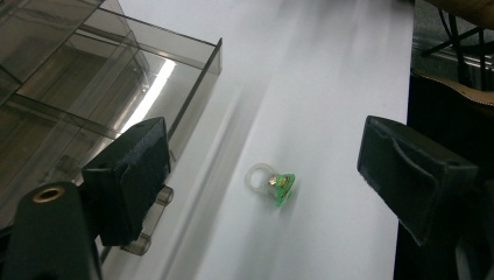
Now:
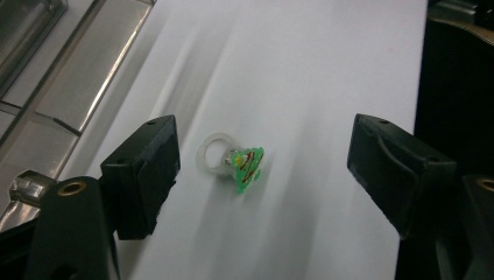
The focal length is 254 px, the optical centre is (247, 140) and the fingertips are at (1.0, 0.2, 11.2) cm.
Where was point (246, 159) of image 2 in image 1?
[285, 181]
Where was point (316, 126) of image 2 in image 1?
[331, 160]
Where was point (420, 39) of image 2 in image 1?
[406, 90]
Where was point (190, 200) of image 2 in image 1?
[240, 211]
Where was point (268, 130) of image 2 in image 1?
[297, 161]
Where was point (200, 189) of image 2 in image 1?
[248, 203]
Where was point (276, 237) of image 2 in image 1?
[304, 240]
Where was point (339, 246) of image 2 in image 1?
[351, 248]
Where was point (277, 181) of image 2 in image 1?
[304, 199]
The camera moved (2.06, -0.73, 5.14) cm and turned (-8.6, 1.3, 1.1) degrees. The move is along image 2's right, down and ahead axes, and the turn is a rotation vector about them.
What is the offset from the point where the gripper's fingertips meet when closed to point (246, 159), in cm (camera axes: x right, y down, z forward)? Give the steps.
Same point in image 1: (285, 181)
Lens distortion: small
Without the rotation = (285, 181) rotated by (8.6, -1.3, -1.1) degrees = (279, 142)
Shift in x = 279 - 246 = 33 px
Pixels from centre = 279 - 247 = 32 px
Depth = (focal length * move right - pixels from centre * move ahead) / shift = (254 * 2.06 - 32 * 5.14) / 33 = (523.24 - 164.48) / 33 = 358.76 / 33 = 10.9 cm
Right of the camera = (x - centre x) * depth / focal length = (246 - 247) * 10.9 / 254 = 0.0 cm
Down from the camera = (y - centre y) * depth / focal length = (159 - 140) * 10.9 / 254 = 0.8 cm
From the fingertips = (right, down, depth) - fingertips = (0.0, 0.8, 10.9) - (1.0, 0.2, 11.2) = (-1.0, 0.6, -0.3) cm
Between the fingers? yes
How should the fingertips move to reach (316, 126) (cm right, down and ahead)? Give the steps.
Same point in image 1: (331, 160)
Lens distortion: small
Without the rotation = (331, 160) rotated by (8.6, -1.3, -1.1) degrees = (325, 120)
Shift in x = 325 - 316 = 9 px, too small to triangulate
Depth by eye: about 14.0 cm
Right of the camera = (x - centre x) * depth / focal length = (316 - 247) * 14.0 / 254 = 3.8 cm
Down from the camera = (y - centre y) * depth / focal length = (126 - 140) * 14.0 / 254 = -0.8 cm
From the fingertips = (right, down, depth) - fingertips = (3.8, -0.8, 14.0) - (1.0, 0.2, 11.2) = (2.8, -1.0, 2.8) cm
Between the fingers? no
